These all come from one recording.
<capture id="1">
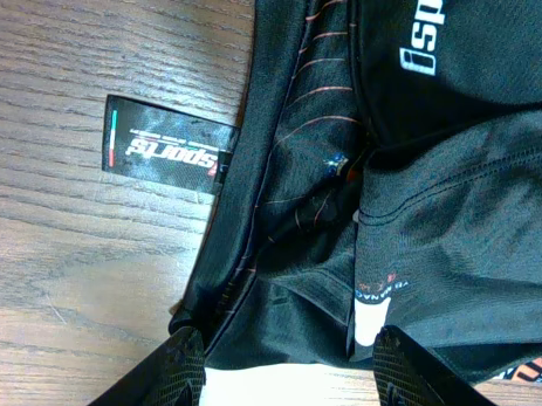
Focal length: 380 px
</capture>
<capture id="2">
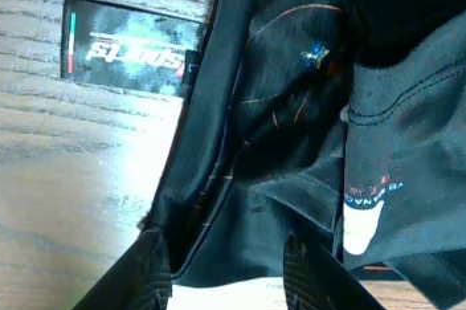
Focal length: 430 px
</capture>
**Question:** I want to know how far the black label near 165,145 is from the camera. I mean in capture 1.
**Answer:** ~143 mm

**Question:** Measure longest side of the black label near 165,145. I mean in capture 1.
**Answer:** ~46 mm

